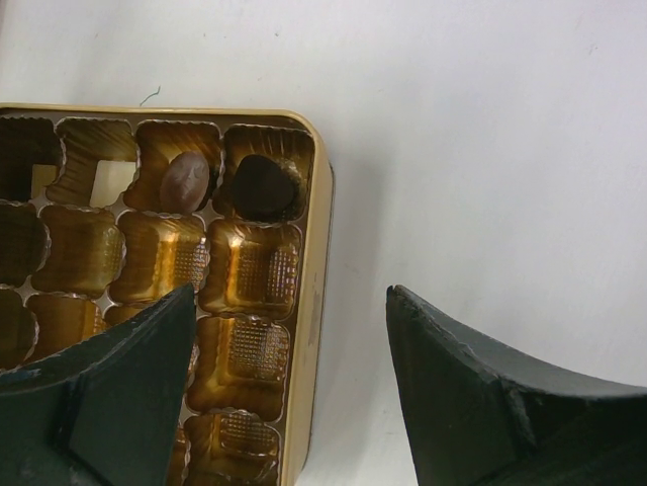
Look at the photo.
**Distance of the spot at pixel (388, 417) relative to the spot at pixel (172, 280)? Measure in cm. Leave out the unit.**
13.7

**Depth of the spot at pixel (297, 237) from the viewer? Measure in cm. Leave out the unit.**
20.0

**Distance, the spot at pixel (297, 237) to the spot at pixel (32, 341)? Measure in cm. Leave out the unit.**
14.1

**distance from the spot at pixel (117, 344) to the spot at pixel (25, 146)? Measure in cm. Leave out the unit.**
19.3

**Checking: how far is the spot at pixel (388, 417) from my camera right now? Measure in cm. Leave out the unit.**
22.6

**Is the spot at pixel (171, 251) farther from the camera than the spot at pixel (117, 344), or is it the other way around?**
spot at pixel (171, 251)

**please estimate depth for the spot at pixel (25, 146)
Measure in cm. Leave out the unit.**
22.4

